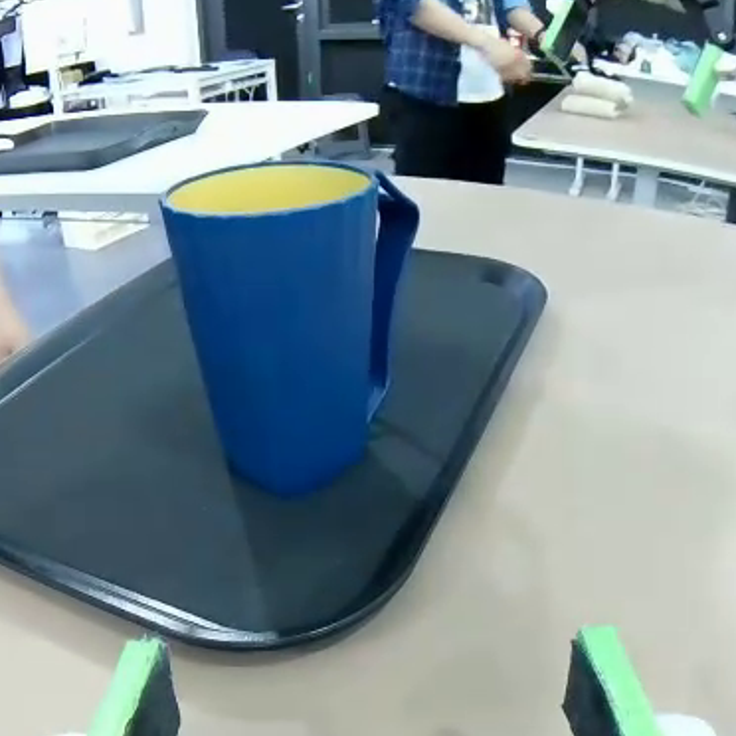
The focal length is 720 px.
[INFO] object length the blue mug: 128 mm
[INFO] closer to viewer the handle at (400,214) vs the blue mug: The blue mug
